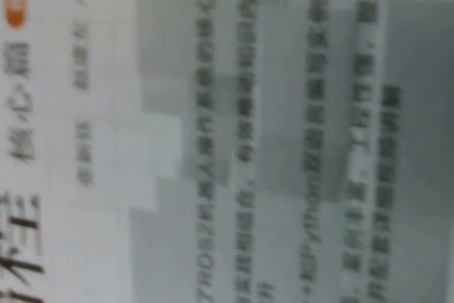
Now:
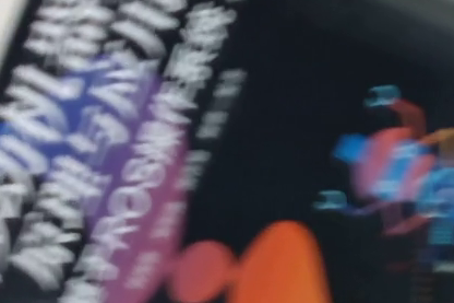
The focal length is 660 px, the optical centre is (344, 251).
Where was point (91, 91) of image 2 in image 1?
out of view
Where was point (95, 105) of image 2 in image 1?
out of view
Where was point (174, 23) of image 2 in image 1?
out of view
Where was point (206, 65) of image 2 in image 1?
out of view
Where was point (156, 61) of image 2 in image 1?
out of view
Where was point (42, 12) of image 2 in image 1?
out of view
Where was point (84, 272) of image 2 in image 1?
out of view
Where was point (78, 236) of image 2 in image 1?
out of view
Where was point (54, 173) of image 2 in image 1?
out of view
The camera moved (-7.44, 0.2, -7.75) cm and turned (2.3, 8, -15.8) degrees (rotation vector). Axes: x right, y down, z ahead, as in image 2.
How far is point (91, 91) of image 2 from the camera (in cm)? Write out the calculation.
Same point in image 1: out of view, so can't triangulate
Estimated depth ≈ 26.1 cm
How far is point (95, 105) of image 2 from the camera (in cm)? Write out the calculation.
Same point in image 1: out of view, so can't triangulate
Estimated depth ≈ 26.1 cm
